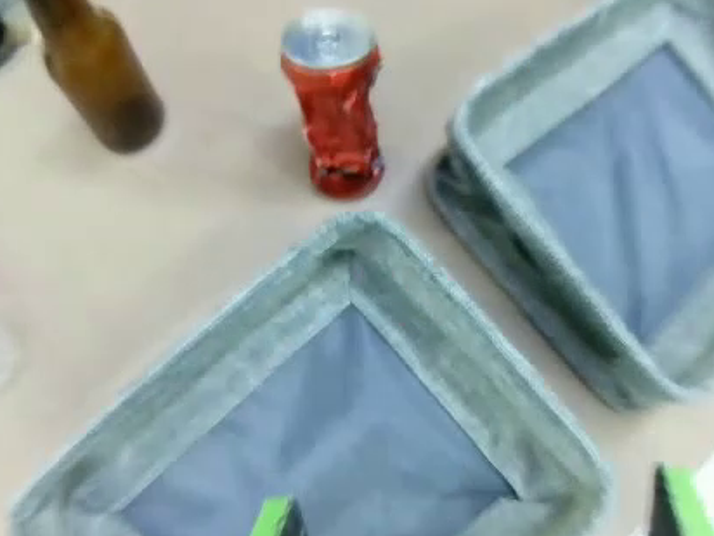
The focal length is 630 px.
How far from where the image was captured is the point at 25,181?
0.43 meters

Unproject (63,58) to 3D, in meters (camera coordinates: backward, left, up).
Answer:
(-0.321, 0.167, 0.123)

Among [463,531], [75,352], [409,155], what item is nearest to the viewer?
[463,531]

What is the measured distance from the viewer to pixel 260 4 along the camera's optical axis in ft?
1.56

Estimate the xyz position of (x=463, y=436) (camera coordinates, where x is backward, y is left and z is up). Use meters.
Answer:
(-0.380, -0.067, -0.104)

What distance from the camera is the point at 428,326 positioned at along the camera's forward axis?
37.9 cm

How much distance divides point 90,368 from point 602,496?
331mm

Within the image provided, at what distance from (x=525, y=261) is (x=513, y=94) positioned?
10.7 centimetres

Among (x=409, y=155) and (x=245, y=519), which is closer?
(x=245, y=519)

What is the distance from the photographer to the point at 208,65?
460 millimetres

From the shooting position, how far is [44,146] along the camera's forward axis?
44.2 centimetres

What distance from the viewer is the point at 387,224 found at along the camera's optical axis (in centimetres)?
32.8

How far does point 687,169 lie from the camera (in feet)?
1.43

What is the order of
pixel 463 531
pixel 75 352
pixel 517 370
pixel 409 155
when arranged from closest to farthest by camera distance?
pixel 517 370
pixel 463 531
pixel 75 352
pixel 409 155

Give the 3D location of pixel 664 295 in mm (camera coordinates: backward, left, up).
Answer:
(-410, -218, -16)

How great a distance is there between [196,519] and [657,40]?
0.49 metres

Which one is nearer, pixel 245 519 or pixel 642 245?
pixel 245 519

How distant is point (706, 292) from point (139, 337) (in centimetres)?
40.0

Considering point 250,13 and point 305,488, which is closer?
point 305,488

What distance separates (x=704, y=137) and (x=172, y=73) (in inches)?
16.48

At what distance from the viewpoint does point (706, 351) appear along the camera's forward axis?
37.8cm

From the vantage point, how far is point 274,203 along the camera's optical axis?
1.412 feet

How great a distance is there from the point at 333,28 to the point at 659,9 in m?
0.28
